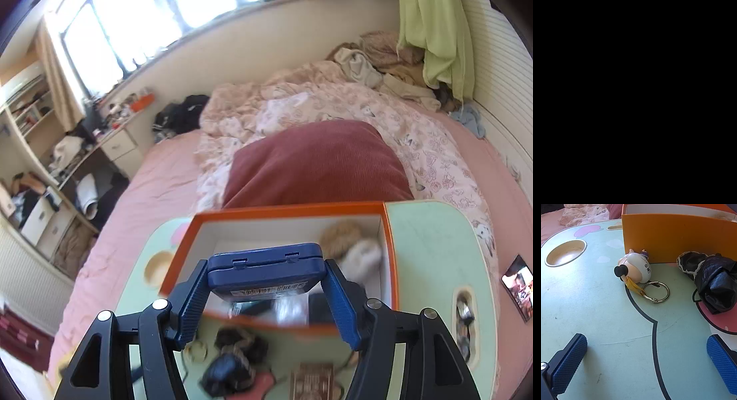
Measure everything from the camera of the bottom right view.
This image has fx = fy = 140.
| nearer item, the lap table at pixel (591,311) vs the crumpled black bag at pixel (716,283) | crumpled black bag |
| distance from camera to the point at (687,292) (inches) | 6 |
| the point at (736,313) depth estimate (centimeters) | 13 |
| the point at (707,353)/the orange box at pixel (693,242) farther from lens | orange box at pixel (693,242) |
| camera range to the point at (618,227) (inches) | 10 |
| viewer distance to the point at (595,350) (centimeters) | 12 |
